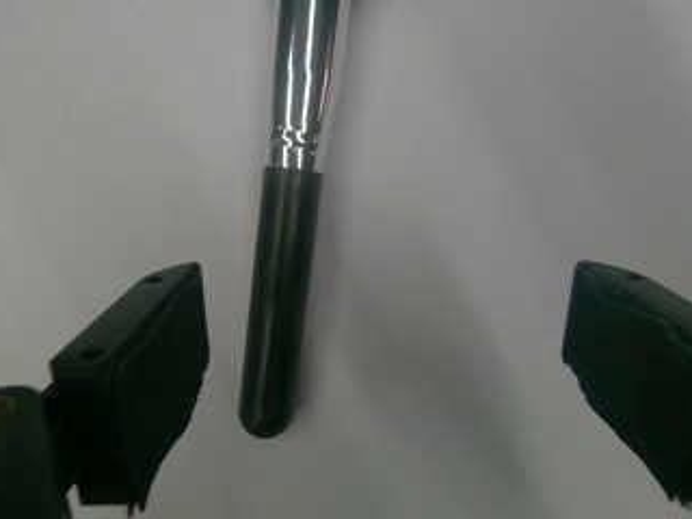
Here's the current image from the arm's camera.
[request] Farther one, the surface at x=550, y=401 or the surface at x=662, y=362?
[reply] surface at x=550, y=401
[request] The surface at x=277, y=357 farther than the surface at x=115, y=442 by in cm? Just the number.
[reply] 7.3
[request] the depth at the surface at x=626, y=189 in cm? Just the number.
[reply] 14.1
